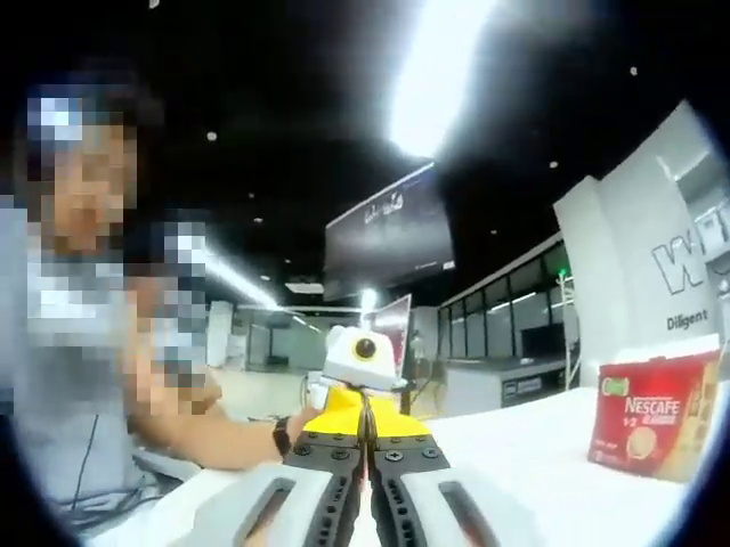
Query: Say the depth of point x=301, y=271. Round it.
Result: ~424 centimetres
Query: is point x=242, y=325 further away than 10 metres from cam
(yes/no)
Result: no
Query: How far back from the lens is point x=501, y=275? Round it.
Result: ~399 centimetres
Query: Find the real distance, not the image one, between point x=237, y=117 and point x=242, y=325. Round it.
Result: ~426 centimetres
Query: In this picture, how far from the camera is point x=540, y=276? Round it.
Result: ~308 centimetres
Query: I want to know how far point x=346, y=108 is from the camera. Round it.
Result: ~140 centimetres
